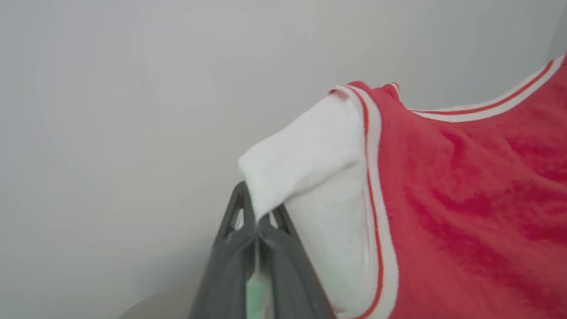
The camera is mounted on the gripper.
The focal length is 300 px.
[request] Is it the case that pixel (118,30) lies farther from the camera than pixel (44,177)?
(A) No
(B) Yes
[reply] (A)
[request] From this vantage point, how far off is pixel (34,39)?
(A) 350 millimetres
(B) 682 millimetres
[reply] (A)
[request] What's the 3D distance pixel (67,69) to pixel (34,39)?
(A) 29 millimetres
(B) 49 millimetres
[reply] (B)
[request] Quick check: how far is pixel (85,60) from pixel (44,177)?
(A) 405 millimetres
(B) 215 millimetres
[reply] (B)
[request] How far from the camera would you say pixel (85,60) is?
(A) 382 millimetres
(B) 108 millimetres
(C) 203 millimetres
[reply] (A)
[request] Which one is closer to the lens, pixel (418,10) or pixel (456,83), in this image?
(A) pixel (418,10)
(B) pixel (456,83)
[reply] (A)
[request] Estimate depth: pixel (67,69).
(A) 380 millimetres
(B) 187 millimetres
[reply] (A)
